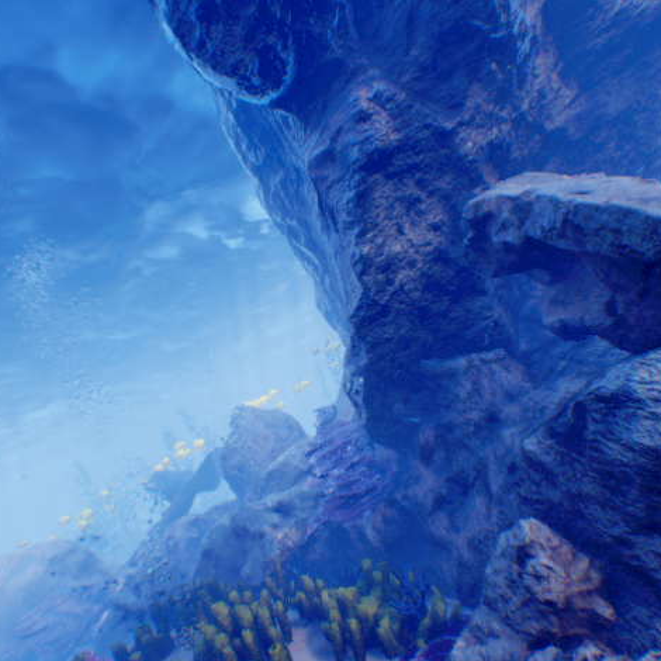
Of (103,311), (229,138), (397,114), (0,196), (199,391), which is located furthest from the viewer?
(199,391)

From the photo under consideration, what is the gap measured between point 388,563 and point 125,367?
30.4 meters

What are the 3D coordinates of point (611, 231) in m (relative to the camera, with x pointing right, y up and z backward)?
(2.21, 0.78, -3.71)

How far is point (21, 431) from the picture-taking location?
35332 mm

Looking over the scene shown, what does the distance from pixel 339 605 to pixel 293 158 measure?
818 centimetres

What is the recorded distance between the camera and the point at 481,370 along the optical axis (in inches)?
249

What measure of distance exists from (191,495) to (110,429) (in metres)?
45.6

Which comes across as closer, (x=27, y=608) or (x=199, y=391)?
(x=27, y=608)

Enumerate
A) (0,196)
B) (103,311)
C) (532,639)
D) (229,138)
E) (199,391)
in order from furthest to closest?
(199,391)
(103,311)
(0,196)
(229,138)
(532,639)

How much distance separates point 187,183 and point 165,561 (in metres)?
12.0

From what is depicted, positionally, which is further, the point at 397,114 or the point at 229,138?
the point at 229,138

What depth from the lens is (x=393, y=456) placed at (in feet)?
29.1

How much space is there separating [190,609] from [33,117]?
10.9 m

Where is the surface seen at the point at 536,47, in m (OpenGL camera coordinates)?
(2.72, 3.76, -6.21)

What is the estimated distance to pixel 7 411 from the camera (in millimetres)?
28886

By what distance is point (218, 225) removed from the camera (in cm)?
1939

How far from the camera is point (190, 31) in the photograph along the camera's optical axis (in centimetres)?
547

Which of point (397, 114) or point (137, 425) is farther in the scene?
point (137, 425)

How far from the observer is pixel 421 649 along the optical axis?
4.93 m

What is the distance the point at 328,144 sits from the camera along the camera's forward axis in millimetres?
6459

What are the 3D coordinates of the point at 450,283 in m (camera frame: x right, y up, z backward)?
(1.66, 0.65, -6.39)

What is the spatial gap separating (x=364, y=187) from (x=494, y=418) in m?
3.53

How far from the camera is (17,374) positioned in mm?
23833
